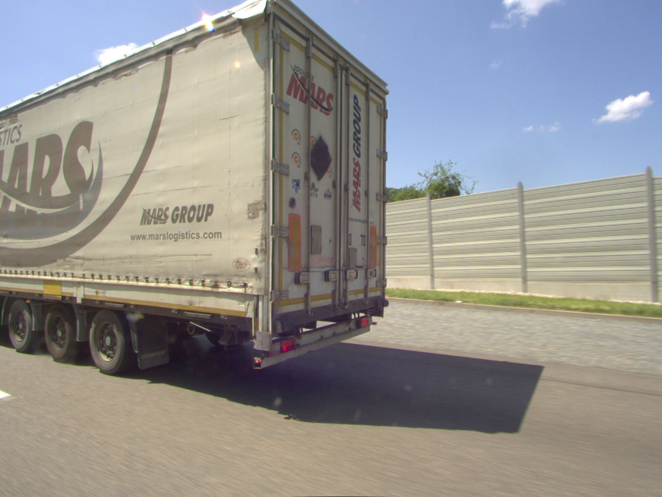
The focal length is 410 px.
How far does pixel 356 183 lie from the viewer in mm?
4474

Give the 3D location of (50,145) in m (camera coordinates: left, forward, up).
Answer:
(4.25, 6.27, 1.50)

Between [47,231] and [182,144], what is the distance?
3.25m

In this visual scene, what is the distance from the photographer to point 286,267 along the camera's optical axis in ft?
12.3

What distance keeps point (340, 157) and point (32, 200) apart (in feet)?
17.7

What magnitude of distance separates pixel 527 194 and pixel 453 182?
56.0 feet

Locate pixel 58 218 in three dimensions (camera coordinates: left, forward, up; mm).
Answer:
(4021, 6074, 429)

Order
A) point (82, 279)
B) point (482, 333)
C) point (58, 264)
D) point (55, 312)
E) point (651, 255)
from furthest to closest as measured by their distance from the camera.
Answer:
point (651, 255)
point (482, 333)
point (55, 312)
point (58, 264)
point (82, 279)

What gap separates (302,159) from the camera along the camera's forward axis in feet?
12.1

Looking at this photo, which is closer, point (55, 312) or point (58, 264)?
point (58, 264)

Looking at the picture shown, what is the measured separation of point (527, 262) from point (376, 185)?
12885 mm

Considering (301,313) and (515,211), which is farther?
(515,211)

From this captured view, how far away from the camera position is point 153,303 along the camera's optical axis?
4857 mm

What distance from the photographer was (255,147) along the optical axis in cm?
395

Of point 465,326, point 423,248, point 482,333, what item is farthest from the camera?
point 423,248

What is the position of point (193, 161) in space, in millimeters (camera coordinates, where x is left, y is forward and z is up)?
(1484, 4437, 900)

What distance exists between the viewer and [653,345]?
707cm

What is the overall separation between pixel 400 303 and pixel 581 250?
39.0 feet

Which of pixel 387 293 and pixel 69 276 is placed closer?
pixel 387 293

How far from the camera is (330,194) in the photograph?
402 cm

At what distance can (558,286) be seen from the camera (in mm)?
14844

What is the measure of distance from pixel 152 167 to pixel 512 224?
1447cm

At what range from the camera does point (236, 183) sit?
13.4 feet
